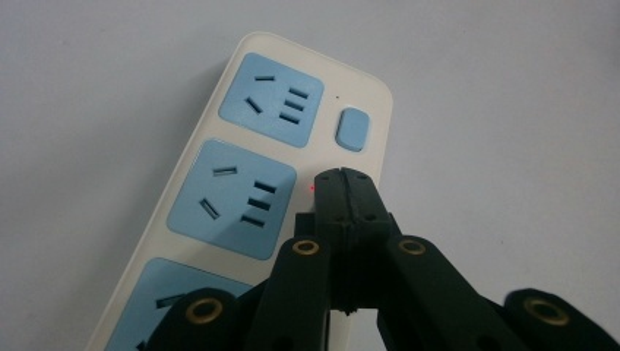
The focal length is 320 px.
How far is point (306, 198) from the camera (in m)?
0.109
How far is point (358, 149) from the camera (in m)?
0.124
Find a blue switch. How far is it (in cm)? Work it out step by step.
Pixel: (353, 129)
Opposite edges: (338, 126), (366, 133)
Size in the image = sqrt((366 - 338)**2 + (133 - 126)**2) = 29 px
Real size ~ 1.2 cm
Distance from the camera = focal length * real size / size in the image = 320 * 1.2 / 29 = 13.2 cm
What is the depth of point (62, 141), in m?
0.125
